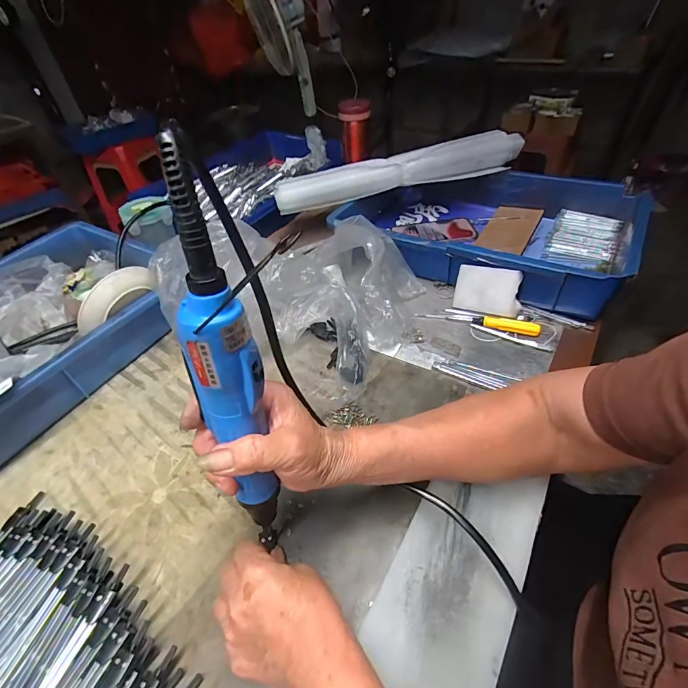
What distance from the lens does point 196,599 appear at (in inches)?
12.30

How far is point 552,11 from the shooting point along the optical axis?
1247 millimetres

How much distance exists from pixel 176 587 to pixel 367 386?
268mm

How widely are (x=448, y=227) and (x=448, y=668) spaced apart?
1.963ft

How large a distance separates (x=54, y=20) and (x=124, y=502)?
6.915 feet

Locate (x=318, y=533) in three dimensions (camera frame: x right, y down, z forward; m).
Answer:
(-0.023, 0.172, 0.341)

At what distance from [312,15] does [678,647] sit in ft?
7.149

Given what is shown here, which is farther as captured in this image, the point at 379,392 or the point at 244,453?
the point at 379,392

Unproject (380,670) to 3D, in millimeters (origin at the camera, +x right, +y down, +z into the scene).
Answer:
(25, 225, 259)

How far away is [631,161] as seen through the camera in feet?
4.792

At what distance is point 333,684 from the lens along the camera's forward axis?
221 mm

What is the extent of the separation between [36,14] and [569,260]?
2.338 meters

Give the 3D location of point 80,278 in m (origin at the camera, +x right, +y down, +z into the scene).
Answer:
(-0.430, -0.106, 0.613)

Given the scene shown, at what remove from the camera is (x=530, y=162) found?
1.386 metres

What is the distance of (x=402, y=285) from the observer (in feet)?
1.862

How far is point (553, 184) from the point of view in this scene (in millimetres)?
612

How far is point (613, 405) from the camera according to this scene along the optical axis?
25.0 centimetres

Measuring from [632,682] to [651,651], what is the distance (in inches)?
0.84

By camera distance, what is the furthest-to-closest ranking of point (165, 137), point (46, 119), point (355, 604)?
point (46, 119) → point (355, 604) → point (165, 137)

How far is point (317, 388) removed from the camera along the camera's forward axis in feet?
1.512

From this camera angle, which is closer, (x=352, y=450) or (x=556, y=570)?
(x=352, y=450)

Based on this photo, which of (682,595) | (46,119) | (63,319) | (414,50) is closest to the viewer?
(682,595)
